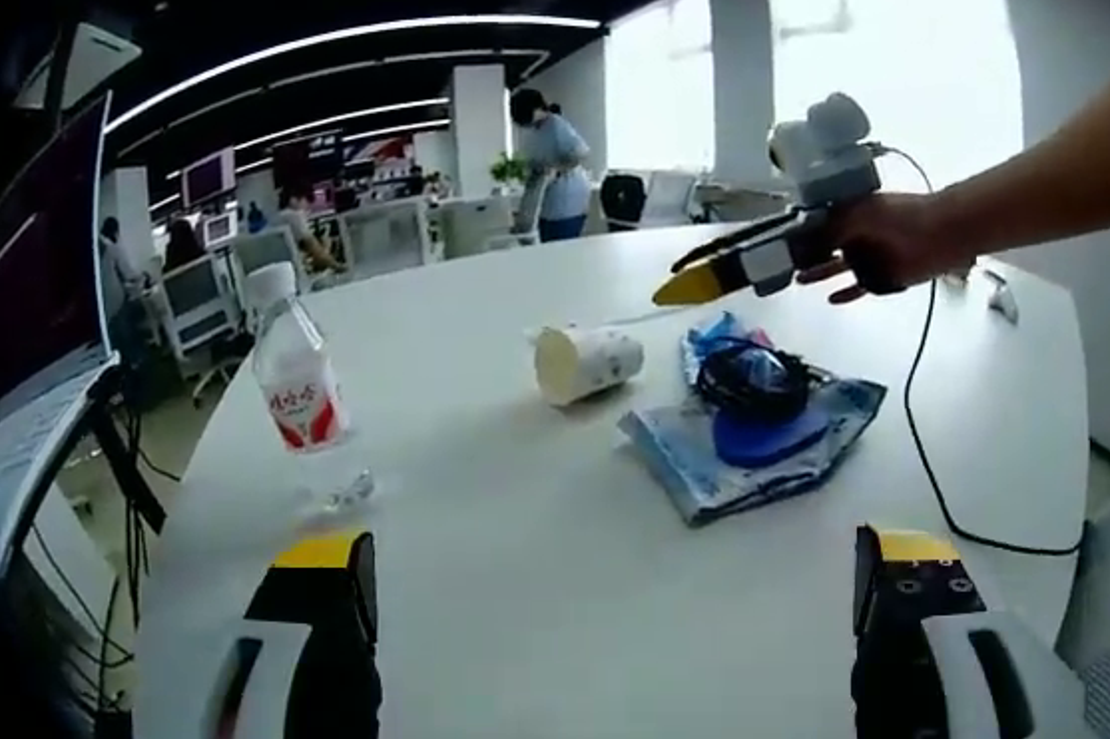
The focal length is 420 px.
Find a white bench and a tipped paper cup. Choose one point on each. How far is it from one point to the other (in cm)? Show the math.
White bench: at (582, 544), depth ≈ 23.8 cm
Tipped paper cup: at (582, 359), depth ≈ 34.2 cm
Difference across the image ≈ 11.1 cm
Depth difference = 34.2 − 23.8 = 10.4 cm
Distance = √(difference across the image² + depth difference²) = √(11.1² + 10.4²) = 15.2 cm
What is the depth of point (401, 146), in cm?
512.1
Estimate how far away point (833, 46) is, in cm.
187.6
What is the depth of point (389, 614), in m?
0.18
